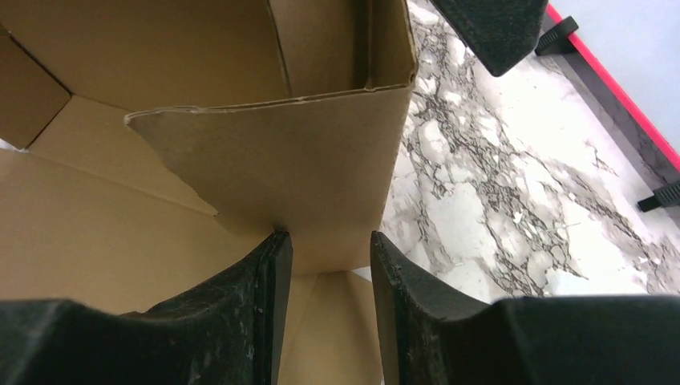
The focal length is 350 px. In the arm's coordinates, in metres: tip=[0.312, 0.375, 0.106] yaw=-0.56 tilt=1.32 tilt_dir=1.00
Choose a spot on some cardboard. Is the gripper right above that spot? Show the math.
Cardboard: pixel (277, 158)
Spot straight below the gripper: (331, 282)
Error right in the image ≈ -0.014 m
Error up in the image ≈ 0.004 m
Image right, in the arm's axes = (cos(yaw), sin(yaw)) = (cos(-0.56), sin(-0.56)) = (0.847, -0.531)
Image up, in the arm's axes = (-sin(yaw), cos(yaw)) = (0.531, 0.847)
Move = error right · image right + error up · image up = -0.014 · (0.847, -0.531) + 0.004 · (0.531, 0.847) = (-0.010, 0.011) m
New position = tip + move = (0.312, 0.375) + (-0.010, 0.011) = (0.302, 0.386) m
Length of the move = √((-0.010)² + 0.011²) = 0.015 m
Lined up (within 0.02 m)? 0.015 < 0.02, so yes
